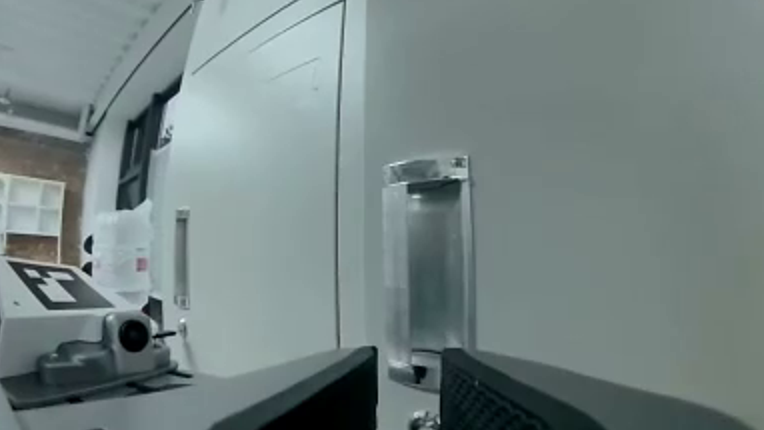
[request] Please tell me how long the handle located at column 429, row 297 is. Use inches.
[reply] Probably 4.4 in.
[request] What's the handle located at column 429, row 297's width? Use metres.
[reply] Best guess: 0.042 m.
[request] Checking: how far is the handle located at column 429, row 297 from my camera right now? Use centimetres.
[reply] It's about 13.5 cm away.
